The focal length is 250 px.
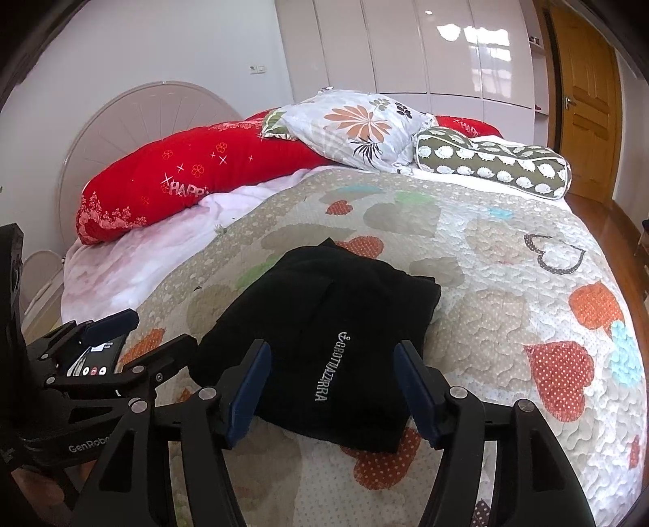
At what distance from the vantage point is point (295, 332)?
7.86 inches

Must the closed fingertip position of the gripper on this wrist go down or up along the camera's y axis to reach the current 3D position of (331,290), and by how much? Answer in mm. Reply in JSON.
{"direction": "up", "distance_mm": 27}

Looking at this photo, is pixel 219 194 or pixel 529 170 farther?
pixel 219 194

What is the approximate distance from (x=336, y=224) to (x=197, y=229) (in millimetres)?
349

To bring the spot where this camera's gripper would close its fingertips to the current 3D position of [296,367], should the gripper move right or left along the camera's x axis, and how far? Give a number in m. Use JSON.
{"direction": "left", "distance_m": 0.027}

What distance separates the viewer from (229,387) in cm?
8.0

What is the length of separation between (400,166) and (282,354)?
1.862 feet

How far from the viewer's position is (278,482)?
13.7cm

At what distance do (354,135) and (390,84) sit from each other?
1.571 m

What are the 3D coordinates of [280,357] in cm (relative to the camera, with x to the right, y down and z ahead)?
(-3.9, 6.0, 18.5)

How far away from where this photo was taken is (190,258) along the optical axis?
0.404 m

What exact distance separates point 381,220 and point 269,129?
470 millimetres

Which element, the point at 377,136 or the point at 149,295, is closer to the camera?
the point at 149,295

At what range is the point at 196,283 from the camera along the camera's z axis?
34.4 cm

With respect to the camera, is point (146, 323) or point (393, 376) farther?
point (146, 323)

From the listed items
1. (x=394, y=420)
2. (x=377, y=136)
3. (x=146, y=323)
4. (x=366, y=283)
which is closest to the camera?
(x=394, y=420)

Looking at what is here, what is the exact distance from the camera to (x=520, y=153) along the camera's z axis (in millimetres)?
429

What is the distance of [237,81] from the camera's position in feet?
4.537

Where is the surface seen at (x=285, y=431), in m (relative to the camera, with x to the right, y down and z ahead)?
(-0.036, 0.121, 0.171)

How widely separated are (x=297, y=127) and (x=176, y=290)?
51.0 cm

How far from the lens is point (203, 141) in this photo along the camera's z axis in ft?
1.889

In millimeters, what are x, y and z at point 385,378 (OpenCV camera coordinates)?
(40, 71, 168)

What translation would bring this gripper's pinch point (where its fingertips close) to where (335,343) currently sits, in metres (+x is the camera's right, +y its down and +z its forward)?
(0.002, 0.014, 0.063)

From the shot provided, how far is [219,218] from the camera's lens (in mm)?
548

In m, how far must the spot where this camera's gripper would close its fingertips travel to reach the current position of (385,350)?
0.069

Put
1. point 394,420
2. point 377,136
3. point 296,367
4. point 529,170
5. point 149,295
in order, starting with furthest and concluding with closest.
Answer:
point 377,136
point 529,170
point 149,295
point 296,367
point 394,420

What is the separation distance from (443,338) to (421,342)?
0.046 meters
